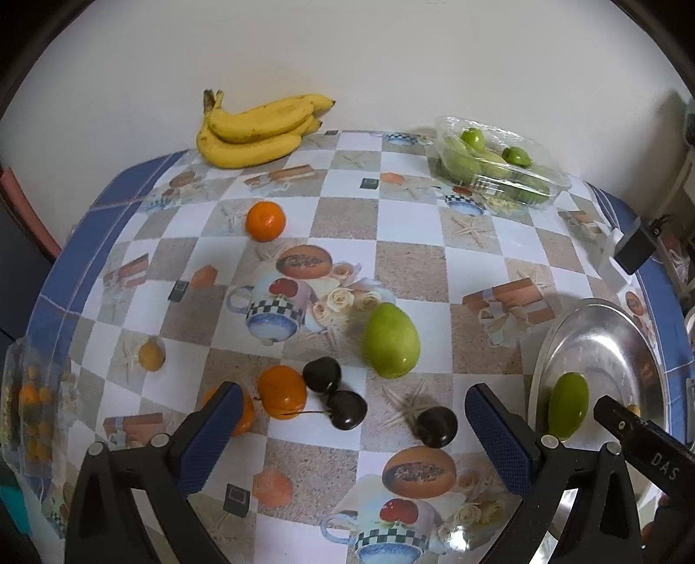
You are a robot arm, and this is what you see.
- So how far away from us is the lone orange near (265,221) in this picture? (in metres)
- It's roughly 0.232 metres from the lens.
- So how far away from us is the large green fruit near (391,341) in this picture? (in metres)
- It's roughly 0.169 metres from the lens.
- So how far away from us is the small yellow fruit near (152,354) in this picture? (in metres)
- It's roughly 0.181 metres from the lens.
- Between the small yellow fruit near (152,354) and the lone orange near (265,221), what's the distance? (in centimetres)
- About 16.0 centimetres.
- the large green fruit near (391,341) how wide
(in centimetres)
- I'd estimate 4.5 centimetres.
